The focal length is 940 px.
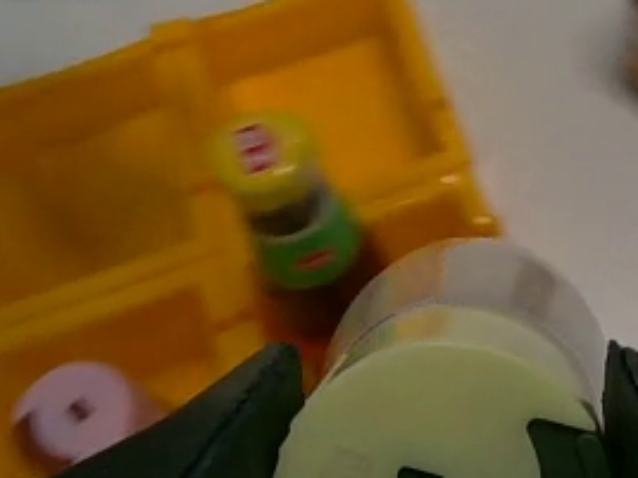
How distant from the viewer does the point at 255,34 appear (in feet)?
1.787

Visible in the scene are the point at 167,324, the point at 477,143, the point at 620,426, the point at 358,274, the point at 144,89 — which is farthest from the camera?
the point at 144,89

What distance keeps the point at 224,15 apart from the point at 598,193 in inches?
9.08

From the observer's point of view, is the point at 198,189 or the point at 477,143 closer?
the point at 198,189

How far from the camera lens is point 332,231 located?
0.337 meters

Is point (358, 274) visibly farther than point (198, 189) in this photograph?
No

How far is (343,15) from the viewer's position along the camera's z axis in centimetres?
54.4

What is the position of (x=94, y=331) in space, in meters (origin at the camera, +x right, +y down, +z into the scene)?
(-0.099, 0.042, 0.442)

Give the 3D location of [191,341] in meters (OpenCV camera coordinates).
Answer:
(-0.060, 0.050, 0.469)

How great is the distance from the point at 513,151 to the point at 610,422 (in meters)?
0.388

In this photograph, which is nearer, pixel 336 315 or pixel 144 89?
pixel 336 315

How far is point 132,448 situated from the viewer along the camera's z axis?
103 mm

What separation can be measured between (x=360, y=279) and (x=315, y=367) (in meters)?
0.052

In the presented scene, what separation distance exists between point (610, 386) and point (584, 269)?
343mm

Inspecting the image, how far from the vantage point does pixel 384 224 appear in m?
0.422

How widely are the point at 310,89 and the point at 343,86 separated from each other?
0.78 inches

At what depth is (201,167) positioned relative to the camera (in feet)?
1.487

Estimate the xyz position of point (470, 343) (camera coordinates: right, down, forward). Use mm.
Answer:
(19, 13, 116)

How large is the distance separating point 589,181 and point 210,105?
0.649ft

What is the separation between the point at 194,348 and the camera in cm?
47.4

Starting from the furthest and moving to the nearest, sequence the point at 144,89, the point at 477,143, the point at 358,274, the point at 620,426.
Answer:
the point at 144,89, the point at 477,143, the point at 358,274, the point at 620,426

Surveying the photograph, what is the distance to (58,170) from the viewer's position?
1.874 ft

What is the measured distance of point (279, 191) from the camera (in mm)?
307
